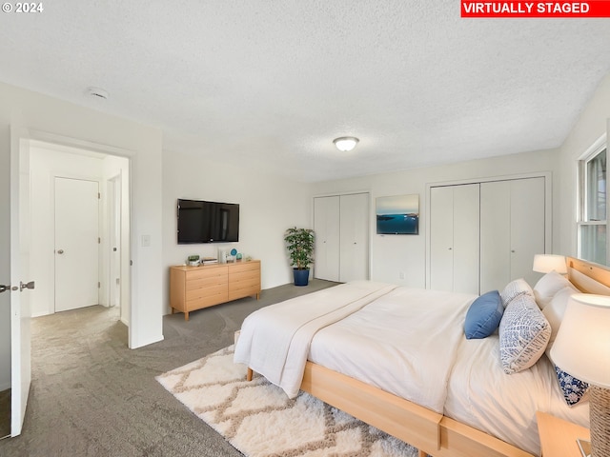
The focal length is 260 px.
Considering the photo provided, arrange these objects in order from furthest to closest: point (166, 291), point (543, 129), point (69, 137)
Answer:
point (166, 291), point (543, 129), point (69, 137)

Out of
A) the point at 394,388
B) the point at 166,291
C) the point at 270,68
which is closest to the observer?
the point at 394,388

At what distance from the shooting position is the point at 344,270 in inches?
232

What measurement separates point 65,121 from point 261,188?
10.7 feet

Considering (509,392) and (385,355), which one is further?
(385,355)

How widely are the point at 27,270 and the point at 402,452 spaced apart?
2.78 meters

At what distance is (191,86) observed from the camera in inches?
81.2

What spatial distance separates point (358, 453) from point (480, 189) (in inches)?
165

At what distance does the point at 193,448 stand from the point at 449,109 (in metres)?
3.27

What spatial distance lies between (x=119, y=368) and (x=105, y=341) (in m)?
0.76

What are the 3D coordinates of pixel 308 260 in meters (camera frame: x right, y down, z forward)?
(0.08, 0.72, 5.87)

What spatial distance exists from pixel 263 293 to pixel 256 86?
12.6ft

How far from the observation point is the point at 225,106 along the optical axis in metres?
2.39

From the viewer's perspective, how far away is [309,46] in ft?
5.24

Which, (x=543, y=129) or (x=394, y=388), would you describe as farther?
(x=543, y=129)

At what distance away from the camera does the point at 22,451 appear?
148 cm

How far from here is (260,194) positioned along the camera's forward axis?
5.27 meters

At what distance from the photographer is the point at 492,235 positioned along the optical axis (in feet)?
13.5

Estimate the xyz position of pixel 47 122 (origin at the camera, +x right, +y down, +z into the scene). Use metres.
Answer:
(-2.18, -0.90, 2.20)

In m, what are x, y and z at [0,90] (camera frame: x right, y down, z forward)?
(-2.33, -1.05, 1.98)

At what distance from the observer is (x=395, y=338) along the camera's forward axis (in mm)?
1699

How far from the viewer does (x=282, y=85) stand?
203 cm

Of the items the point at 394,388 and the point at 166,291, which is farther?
the point at 166,291
